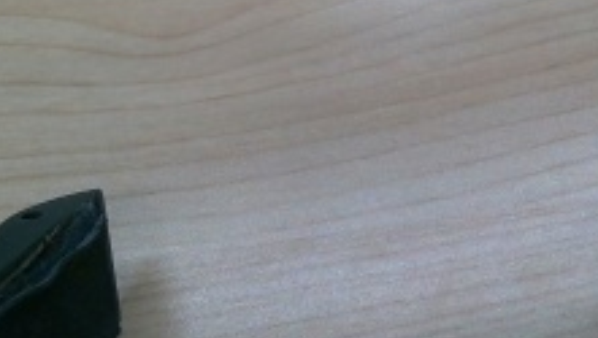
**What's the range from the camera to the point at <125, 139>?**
about 114 millimeters

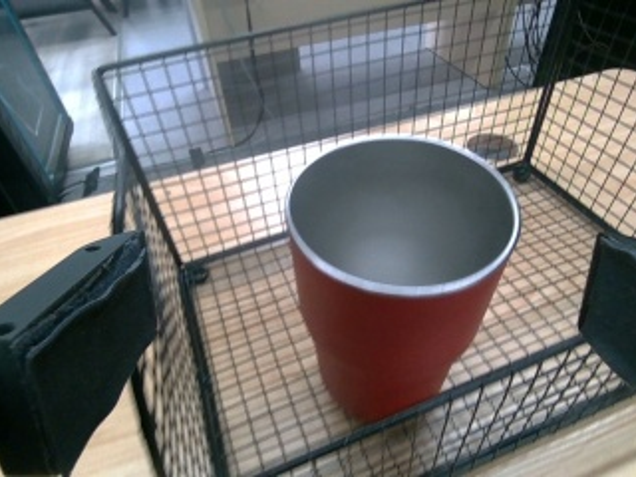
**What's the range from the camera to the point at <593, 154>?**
about 411 millimeters

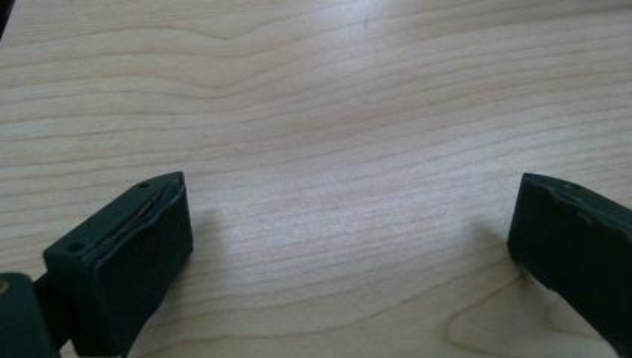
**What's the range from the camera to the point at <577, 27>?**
about 132 millimeters

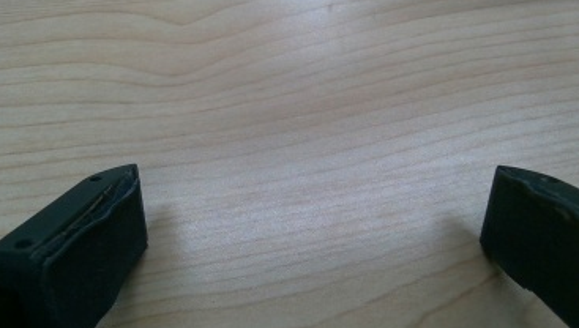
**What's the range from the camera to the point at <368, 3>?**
about 137 millimeters

